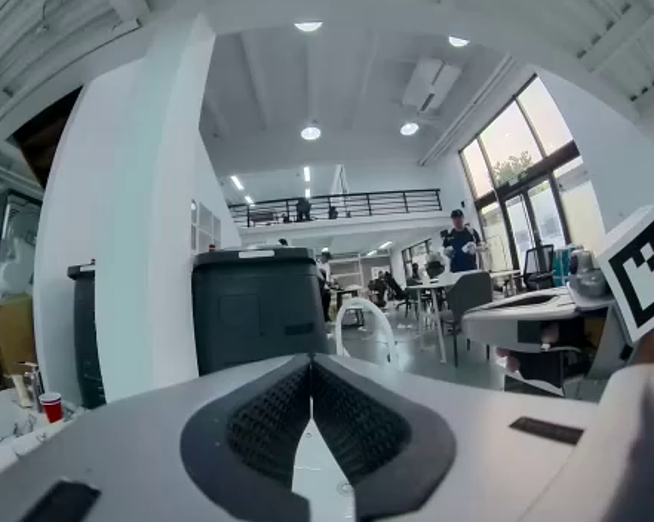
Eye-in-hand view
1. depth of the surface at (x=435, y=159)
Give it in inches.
Estimated at 244 inches.
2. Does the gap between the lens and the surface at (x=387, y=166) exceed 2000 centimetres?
No
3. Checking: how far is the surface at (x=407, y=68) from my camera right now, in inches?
Around 152 inches.
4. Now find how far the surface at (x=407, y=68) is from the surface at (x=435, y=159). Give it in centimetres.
About 300 centimetres.
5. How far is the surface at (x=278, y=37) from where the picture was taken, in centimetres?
It's 300 centimetres away.
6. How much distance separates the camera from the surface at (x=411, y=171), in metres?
The depth is 6.39 metres.
